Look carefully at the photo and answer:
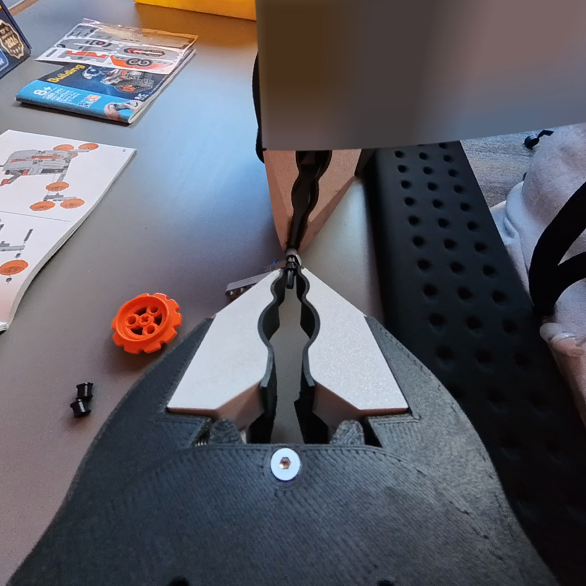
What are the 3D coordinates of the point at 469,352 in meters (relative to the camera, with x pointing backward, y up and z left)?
(-0.148, -0.036, -0.106)

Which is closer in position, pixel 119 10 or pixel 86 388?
pixel 86 388

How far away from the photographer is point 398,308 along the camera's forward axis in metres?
0.165

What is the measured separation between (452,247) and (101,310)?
257 millimetres

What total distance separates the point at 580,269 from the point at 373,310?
0.368 feet

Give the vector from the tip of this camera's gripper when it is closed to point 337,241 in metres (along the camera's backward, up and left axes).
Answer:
(-0.054, 0.029, -0.038)

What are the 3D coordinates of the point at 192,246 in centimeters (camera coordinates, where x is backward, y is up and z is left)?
(-19.5, 3.7, 8.0)

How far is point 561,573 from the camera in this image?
4.12 inches

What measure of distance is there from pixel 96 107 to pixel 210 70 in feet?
0.508

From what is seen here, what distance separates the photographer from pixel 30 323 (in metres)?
0.158

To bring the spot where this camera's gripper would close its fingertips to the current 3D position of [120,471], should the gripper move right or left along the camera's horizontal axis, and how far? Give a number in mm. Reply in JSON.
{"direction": "left", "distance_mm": 37}

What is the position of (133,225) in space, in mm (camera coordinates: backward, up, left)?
(-200, 55, 130)

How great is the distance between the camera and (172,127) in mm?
263

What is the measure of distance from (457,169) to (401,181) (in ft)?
0.197

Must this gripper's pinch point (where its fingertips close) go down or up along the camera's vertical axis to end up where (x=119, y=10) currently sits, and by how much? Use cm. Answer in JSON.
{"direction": "up", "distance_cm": 43.5}

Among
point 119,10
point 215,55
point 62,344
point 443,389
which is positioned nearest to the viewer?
point 443,389

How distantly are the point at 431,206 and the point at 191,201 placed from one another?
20.6 cm

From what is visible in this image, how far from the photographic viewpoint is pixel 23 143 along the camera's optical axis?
23.4 cm

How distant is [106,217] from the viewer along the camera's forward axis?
202 millimetres

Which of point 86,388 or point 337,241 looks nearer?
point 86,388

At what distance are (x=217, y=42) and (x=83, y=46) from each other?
176 millimetres

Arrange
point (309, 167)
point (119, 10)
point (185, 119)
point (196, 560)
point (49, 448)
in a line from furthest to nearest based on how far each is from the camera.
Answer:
point (119, 10) > point (185, 119) > point (309, 167) > point (49, 448) > point (196, 560)

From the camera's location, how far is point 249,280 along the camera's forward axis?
179mm

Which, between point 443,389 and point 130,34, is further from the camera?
point 130,34

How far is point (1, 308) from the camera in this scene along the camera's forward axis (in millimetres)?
157

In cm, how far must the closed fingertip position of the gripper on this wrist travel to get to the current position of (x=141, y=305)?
10.0

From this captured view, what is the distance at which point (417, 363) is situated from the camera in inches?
3.00
